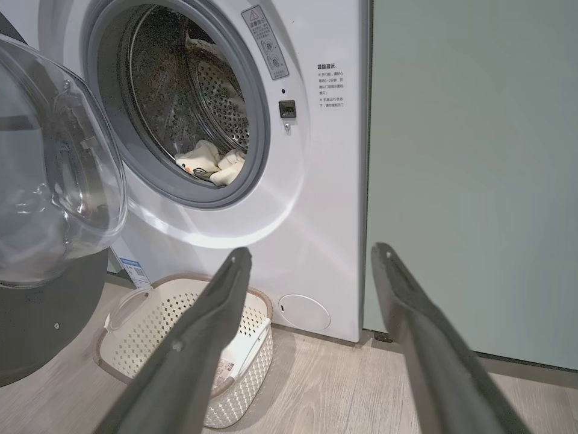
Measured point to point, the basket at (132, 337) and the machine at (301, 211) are 43 centimetres apart.
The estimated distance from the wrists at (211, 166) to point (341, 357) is 46 centimetres.
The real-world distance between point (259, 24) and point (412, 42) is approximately 17 centimetres.
